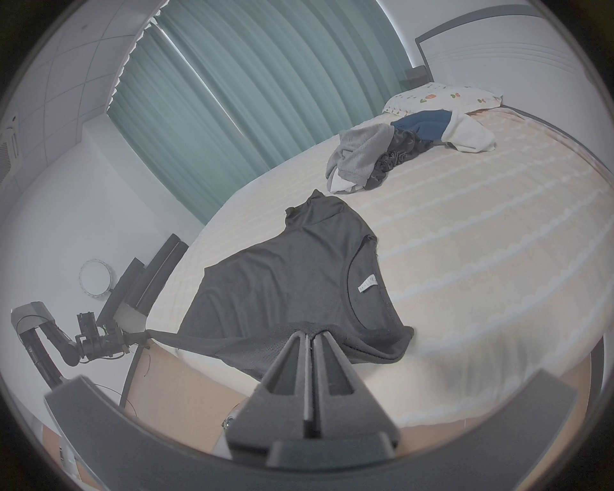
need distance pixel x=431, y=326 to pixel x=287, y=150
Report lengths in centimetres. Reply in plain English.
My estimate is 176.1 centimeters.
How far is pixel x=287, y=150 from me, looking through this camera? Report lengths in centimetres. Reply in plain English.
It's roughly 152.5 centimeters from the lens.
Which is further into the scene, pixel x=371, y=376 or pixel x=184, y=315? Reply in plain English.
Pixel x=184, y=315 is the more distant one.
